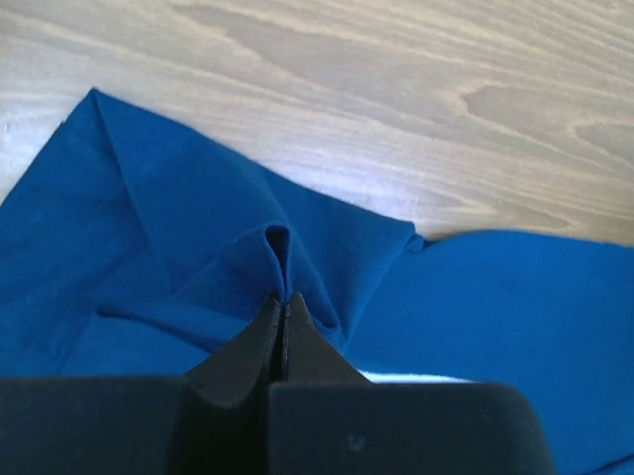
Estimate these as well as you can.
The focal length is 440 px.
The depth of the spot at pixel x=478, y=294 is 32cm.
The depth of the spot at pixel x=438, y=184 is 30cm.
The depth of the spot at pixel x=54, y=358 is 22cm.
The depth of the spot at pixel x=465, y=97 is 30cm.
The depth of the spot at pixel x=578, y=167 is 35cm.
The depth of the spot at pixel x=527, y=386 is 35cm.
